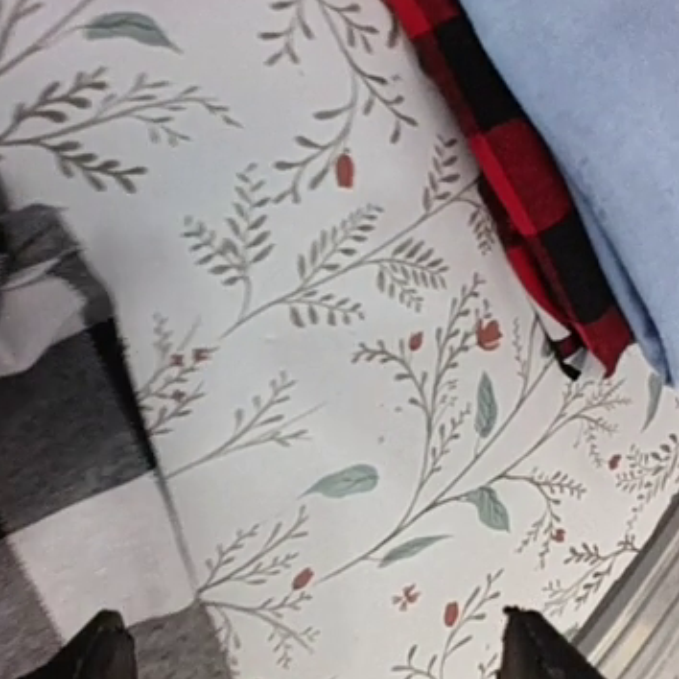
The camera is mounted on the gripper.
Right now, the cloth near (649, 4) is 21.0 centimeters from the gripper tips.
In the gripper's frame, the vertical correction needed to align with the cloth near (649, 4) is 10.2 centimeters up.
